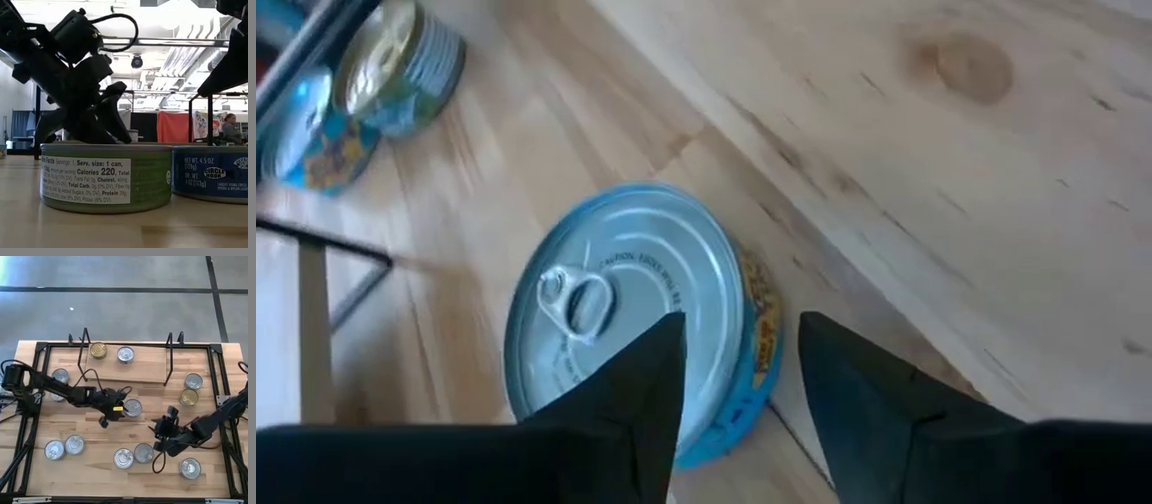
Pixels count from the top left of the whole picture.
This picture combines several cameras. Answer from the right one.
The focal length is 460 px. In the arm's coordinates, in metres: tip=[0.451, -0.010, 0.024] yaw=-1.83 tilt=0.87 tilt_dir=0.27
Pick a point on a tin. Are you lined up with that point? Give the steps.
Tin: pixel (623, 321)
Going straight down, the gripper lands at: (749, 335)
Offset right in the picture ≈ -0.036 m
Offset up in the picture ≈ 0.007 m
Picture right, in the arm's axes = (cos(yaw), sin(yaw)) = (cos(-1.83), sin(-1.83)) = (-0.256, -0.967)
Picture up, in the arm's axes = (-sin(yaw), cos(yaw)) = (0.967, -0.256)
Move = offset right × picture right + offset up × picture up = -0.036 × (-0.256, -0.967) + 0.007 × (0.967, -0.256) = (0.016, 0.033) m
New position = tip + move = (0.451, -0.010) + (0.016, 0.033) = (0.467, 0.023) m
Distance to move = √(0.016² + 0.033²) = 0.037 m
Lined up (within 0.02 m)? 0.037 ≥ 0.02, so no
